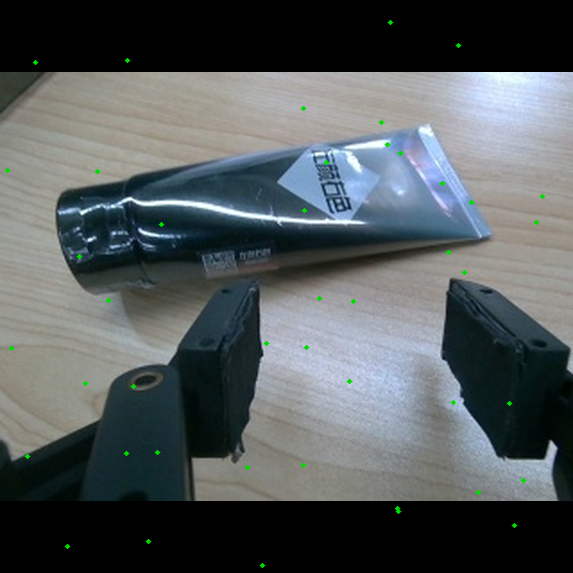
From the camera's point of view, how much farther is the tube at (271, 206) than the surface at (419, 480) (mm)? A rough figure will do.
25 mm, approximately.
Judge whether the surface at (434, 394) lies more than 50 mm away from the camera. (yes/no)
Yes
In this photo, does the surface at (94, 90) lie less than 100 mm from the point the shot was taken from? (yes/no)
No
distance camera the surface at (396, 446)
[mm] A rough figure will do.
That's 115 mm.
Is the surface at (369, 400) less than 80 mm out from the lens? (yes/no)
No
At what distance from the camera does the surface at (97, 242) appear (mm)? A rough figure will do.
Close to 130 mm.
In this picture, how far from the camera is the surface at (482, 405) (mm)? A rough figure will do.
Approximately 78 mm.
